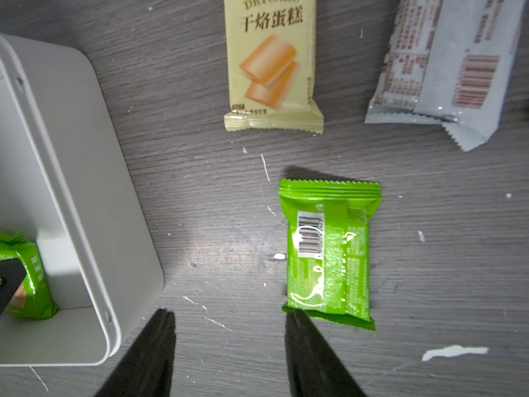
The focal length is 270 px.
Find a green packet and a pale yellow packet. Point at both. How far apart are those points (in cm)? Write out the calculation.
Green packet: pixel (328, 255), depth ≈ 15.3 cm
Pale yellow packet: pixel (272, 39), depth ≈ 13.5 cm
Difference across the image ≈ 11.2 cm
Depth difference = 15.3 - 13.5 = 1.8 cm
Total distance = √(difference across the image² + depth difference²) = √(11.2² + 1.8²) = 11.3 cm
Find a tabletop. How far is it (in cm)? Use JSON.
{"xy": [488, 258], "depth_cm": 14.4}
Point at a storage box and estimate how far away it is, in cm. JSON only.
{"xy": [64, 158], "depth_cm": 13.7}
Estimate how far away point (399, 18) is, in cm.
12.3
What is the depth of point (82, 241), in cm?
13.9
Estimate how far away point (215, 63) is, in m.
0.161
